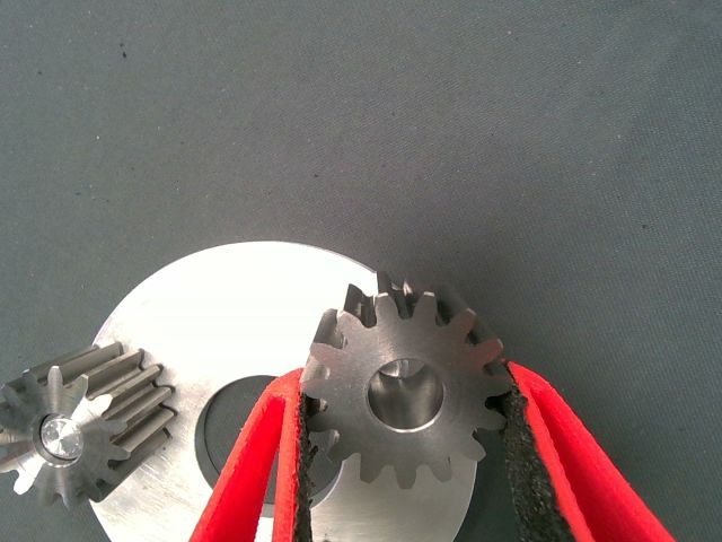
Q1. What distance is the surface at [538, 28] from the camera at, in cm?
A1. 13.4 centimetres

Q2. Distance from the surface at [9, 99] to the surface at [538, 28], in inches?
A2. 7.0 inches

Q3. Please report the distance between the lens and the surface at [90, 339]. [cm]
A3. 15.2 centimetres

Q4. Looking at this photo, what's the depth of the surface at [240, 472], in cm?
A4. 7.1 centimetres

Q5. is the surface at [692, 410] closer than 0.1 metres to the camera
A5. No

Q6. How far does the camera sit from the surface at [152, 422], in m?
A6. 0.135 metres

